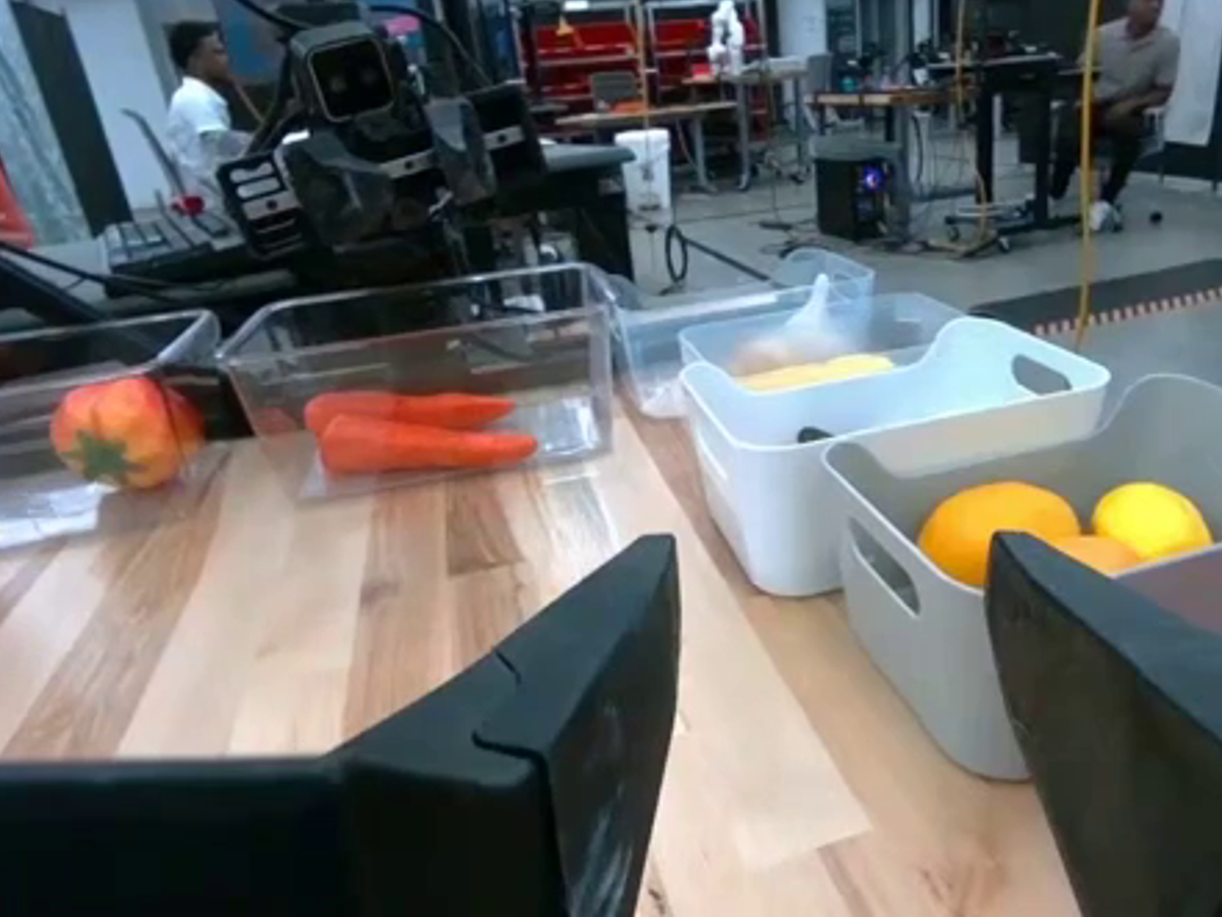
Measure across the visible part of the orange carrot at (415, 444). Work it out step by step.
Real size: about 13.4 cm
Endpoints: (320, 444), (536, 444)
Size in the image = 536 - 320 = 216 px
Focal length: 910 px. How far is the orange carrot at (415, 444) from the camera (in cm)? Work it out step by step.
Distance from the camera = focal length * real size / size in the image = 910 * 13.4 / 216 = 56.5 cm
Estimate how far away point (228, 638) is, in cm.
41.5
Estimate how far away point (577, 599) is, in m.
0.087
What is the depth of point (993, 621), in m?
0.103
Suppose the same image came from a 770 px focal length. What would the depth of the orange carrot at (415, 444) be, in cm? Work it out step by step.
Distance from the camera = focal length * real size / size in the image = 770 * 13.4 / 216 = 47.8 cm
